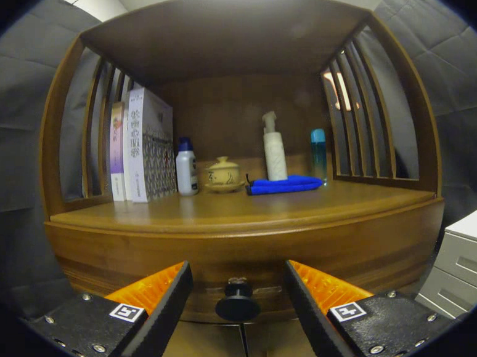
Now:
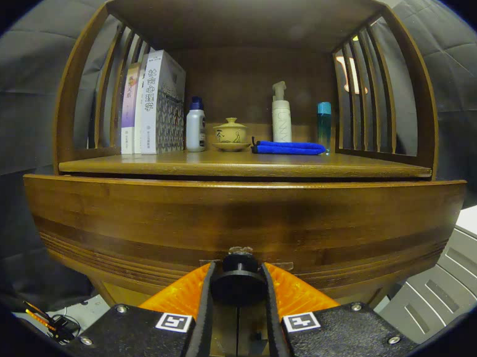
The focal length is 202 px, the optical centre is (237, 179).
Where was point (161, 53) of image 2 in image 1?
[142, 91]
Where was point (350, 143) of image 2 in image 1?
[347, 167]
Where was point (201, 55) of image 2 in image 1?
[186, 88]
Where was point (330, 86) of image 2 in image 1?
[321, 108]
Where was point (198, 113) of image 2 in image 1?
[187, 155]
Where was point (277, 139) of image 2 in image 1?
[271, 175]
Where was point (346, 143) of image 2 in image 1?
[344, 168]
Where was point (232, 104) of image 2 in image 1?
[222, 137]
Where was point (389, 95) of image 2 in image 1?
[384, 114]
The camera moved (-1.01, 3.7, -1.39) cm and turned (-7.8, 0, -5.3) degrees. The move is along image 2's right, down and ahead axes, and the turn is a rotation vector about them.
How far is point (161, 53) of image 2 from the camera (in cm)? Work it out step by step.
In image 1: (142, 91)
Lens distortion: too large to triangulate
Depth ≈ 30.4 cm
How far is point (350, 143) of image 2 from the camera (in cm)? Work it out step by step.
In image 1: (347, 167)
Lens distortion: too large to triangulate
Depth ≈ 45.3 cm
